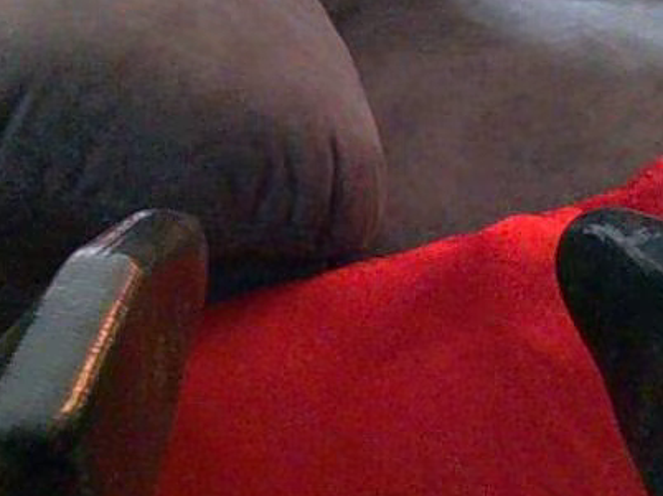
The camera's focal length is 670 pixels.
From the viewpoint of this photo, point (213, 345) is 0.33 m away.
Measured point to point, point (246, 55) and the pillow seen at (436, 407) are 0.19 m apart.
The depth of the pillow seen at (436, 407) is 0.31 m.
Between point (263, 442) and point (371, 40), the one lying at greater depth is point (371, 40).
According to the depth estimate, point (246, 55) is 0.31 m from the camera.
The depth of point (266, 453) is 0.32 m.
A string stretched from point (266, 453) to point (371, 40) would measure 0.39 m.
